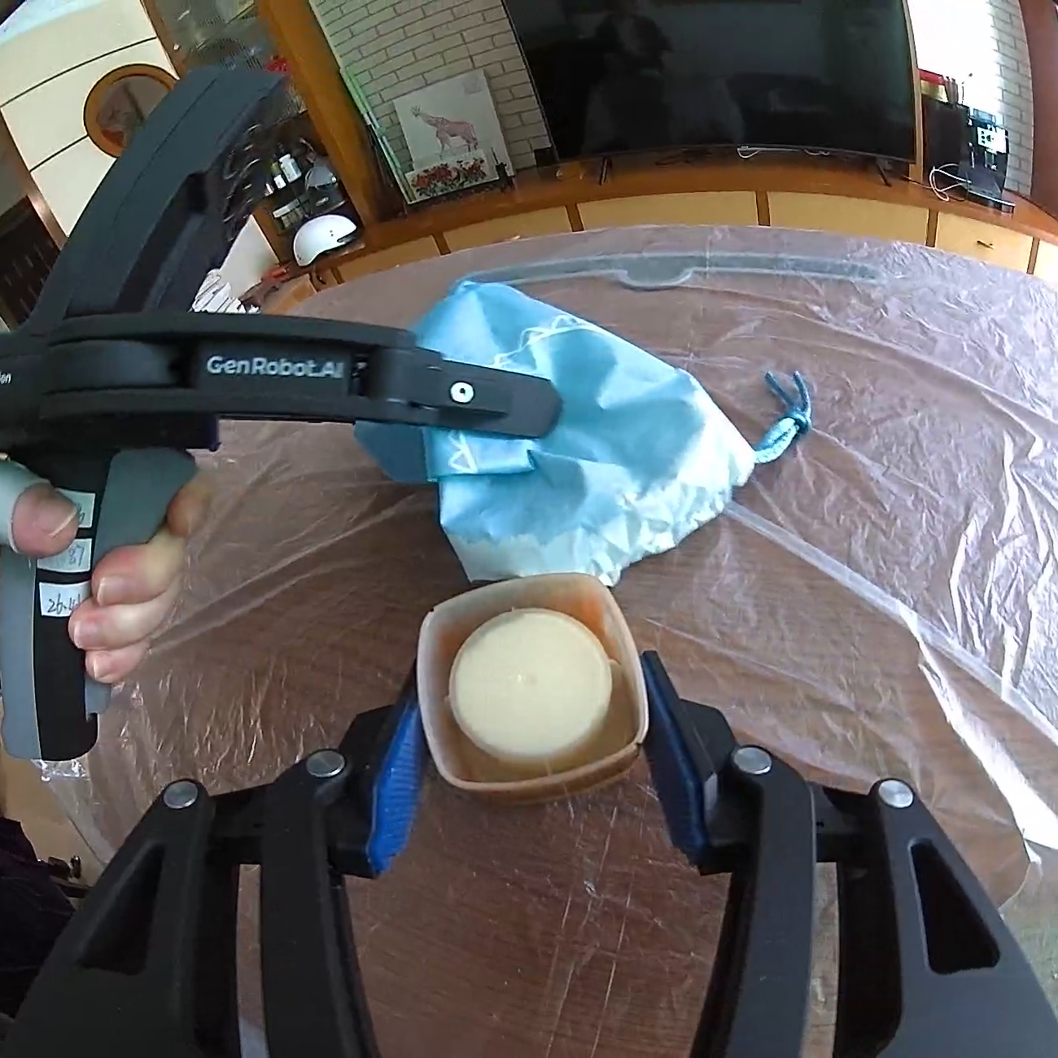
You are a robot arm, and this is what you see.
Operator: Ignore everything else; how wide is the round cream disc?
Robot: around 35 millimeters
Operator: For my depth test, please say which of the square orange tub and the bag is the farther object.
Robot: the bag
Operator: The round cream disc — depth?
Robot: around 101 millimeters
